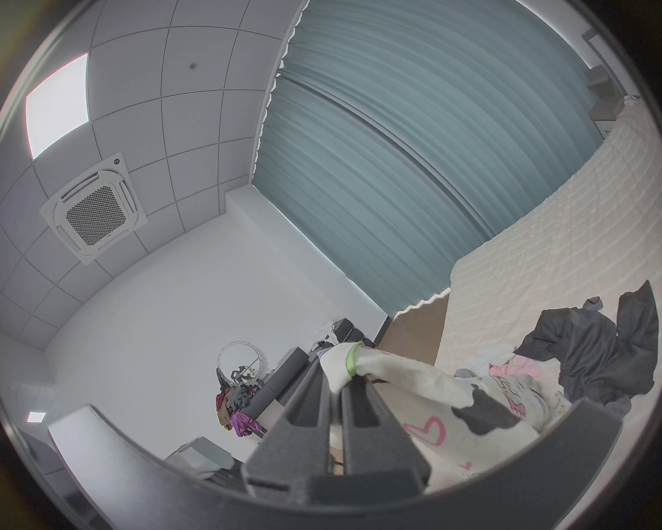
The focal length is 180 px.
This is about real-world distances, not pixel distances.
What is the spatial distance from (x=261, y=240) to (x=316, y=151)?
1.324 m

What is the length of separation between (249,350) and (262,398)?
59.6 centimetres

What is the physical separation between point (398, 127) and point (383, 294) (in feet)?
5.982

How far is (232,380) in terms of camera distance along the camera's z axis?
4.958ft

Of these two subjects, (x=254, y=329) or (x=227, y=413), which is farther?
(x=254, y=329)

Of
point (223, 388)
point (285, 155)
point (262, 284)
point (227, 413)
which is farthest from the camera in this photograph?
point (262, 284)

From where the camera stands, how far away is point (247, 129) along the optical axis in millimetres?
1714

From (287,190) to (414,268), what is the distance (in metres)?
1.824

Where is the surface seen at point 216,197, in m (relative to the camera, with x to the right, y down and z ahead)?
(-1.624, -0.964, 2.165)

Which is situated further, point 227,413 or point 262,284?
point 262,284

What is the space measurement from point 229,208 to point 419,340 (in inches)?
117.42

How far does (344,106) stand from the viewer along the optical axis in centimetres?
121.8

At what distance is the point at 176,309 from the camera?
1641 millimetres

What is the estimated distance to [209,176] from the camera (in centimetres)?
181.9

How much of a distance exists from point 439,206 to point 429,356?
4.019 feet

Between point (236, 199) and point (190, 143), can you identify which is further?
point (236, 199)

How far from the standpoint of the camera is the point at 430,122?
968 mm

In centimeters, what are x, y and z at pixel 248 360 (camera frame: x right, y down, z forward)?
(-91.0, 104.7, 171.7)

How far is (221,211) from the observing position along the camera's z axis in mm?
2477

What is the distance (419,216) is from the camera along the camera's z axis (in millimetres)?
1452

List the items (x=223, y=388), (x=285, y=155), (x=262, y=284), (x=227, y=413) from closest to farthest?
(x=227, y=413), (x=223, y=388), (x=285, y=155), (x=262, y=284)

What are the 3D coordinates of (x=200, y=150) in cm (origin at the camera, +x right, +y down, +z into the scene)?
(-140.7, -124.2, 145.2)

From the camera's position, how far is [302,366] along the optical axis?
1676 millimetres
